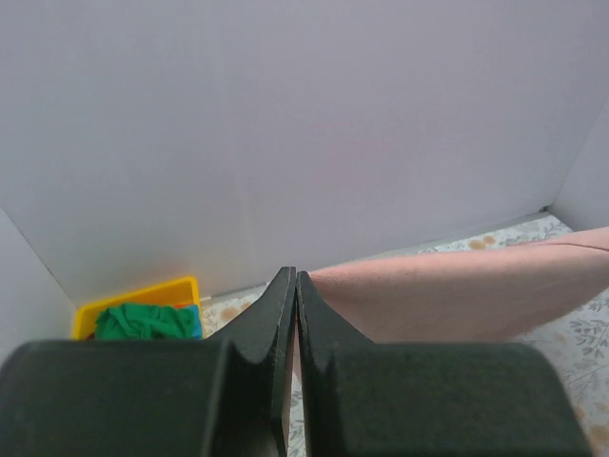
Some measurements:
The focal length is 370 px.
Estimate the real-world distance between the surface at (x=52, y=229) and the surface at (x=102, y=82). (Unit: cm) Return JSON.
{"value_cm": 28.7}
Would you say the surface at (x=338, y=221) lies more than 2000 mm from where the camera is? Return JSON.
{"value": false}
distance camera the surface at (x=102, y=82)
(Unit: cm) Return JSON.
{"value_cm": 53.3}
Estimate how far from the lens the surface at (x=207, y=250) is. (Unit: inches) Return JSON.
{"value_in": 30.7}
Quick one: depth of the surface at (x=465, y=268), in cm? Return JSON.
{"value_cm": 18.0}
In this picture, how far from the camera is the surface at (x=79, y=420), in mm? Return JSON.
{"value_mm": 29}
